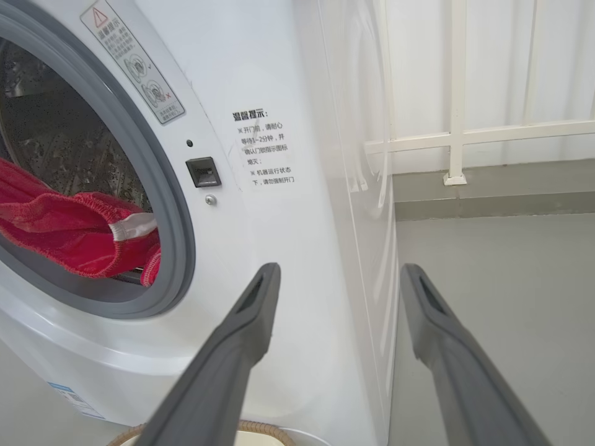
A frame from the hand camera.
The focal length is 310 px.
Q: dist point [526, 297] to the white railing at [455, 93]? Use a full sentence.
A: As the crow flies, point [526, 297] to the white railing at [455, 93] is 660 mm.
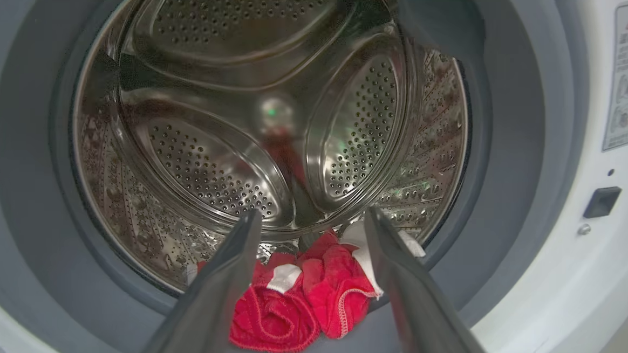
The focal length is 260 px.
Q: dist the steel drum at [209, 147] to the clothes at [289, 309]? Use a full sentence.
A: As the crow flies, the steel drum at [209, 147] to the clothes at [289, 309] is 346 mm.
